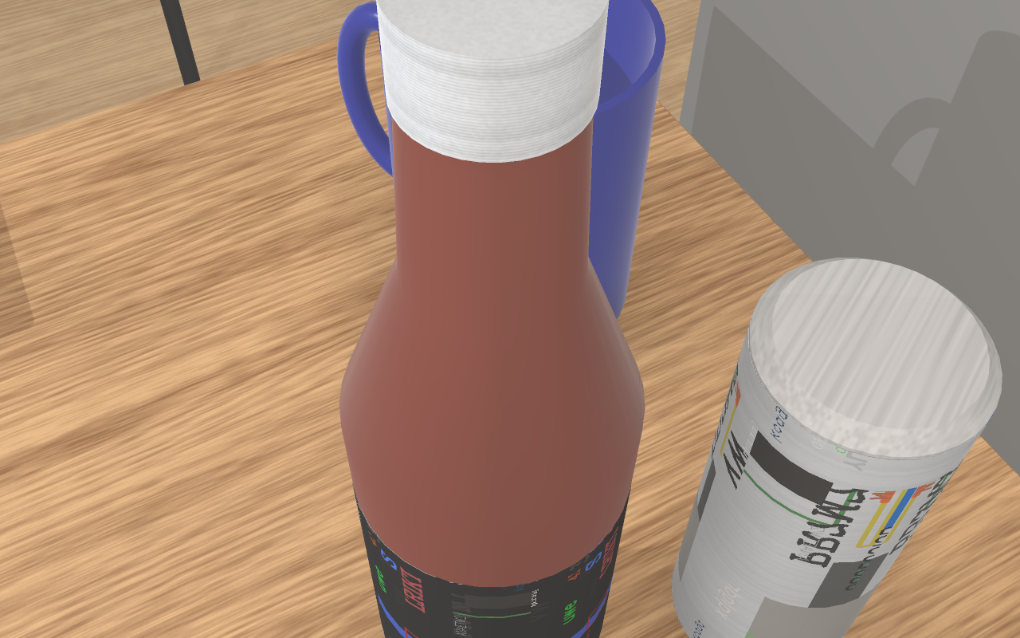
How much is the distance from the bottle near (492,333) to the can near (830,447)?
8.6 cm
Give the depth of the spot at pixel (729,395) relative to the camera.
24.8 cm
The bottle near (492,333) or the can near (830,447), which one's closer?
the bottle
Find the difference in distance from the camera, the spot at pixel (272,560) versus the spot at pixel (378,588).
8.9 cm
